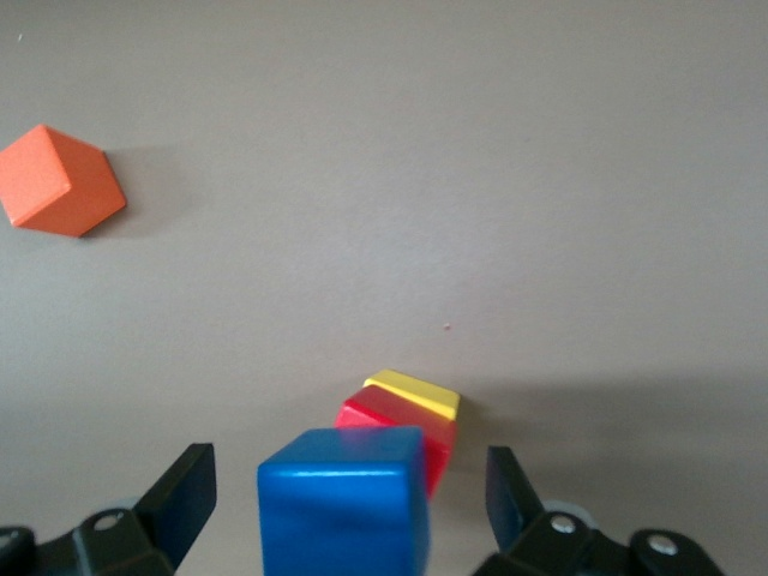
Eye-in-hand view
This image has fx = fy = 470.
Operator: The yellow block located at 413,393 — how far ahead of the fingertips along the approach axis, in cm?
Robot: 9.0
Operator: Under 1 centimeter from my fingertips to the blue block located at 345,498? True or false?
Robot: false
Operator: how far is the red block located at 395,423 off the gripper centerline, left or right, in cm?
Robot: right 1.5
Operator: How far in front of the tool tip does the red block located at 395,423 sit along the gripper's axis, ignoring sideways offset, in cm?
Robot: 3.4
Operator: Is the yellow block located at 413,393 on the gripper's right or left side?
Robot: right
